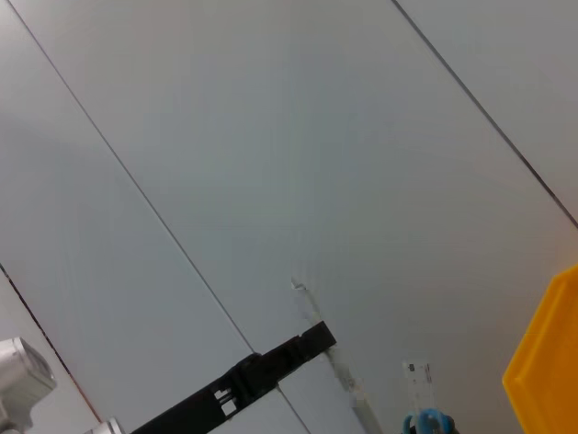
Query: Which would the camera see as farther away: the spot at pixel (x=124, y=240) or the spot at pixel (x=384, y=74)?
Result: The spot at pixel (x=124, y=240).
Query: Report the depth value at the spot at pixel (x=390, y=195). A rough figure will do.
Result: 553 millimetres.
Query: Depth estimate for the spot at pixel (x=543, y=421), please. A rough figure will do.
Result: 337 millimetres.
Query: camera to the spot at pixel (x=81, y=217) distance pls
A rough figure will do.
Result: 826 millimetres.
